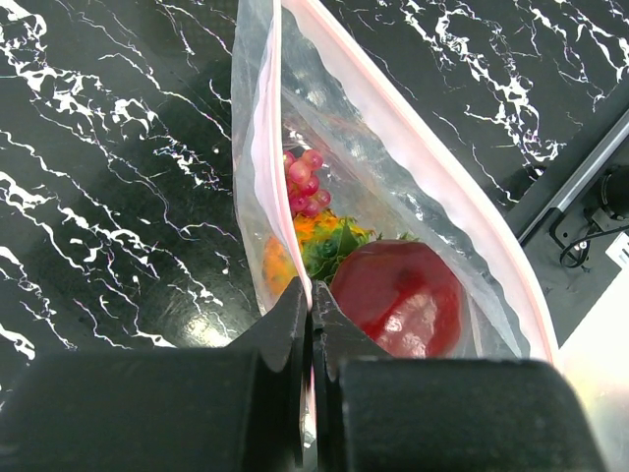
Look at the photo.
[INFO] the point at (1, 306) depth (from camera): 36.9 cm
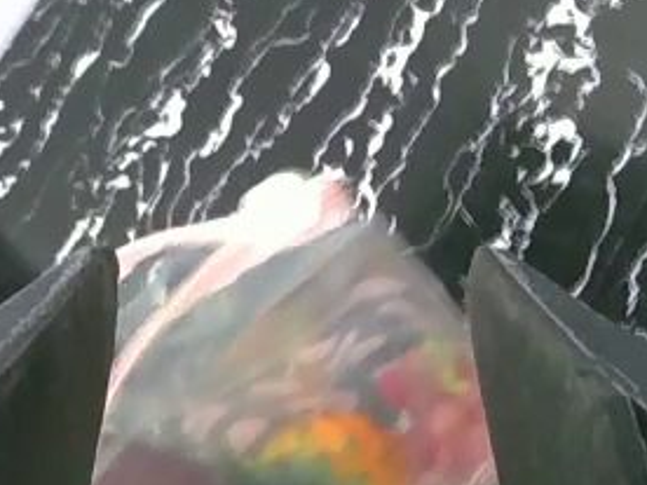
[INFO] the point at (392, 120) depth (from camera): 60.8 cm
